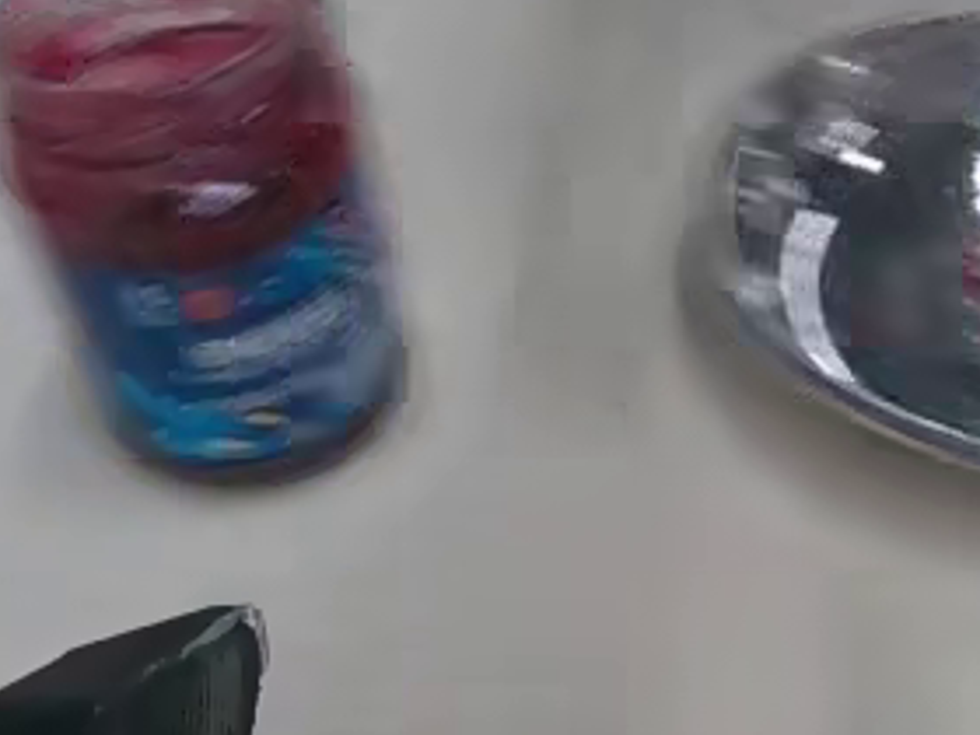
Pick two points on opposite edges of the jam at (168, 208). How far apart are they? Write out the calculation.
True size ~ 4.9 cm
Opposite edges: (41, 238), (358, 164)
Size in pixels = sqrt((358 - 41)**2 + (238 - 164)**2) = 326 px
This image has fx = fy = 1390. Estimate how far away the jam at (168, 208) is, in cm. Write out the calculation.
Distance = focal length * true size / size in pixels = 1390 * 4.9 / 326 = 20.9 cm
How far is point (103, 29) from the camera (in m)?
0.204
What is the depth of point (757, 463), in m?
0.247
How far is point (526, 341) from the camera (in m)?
0.270
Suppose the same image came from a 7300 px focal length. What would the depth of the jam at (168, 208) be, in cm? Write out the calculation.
Distance = focal length * true size / size in pixels = 7300 * 4.9 / 326 = 109.7 cm
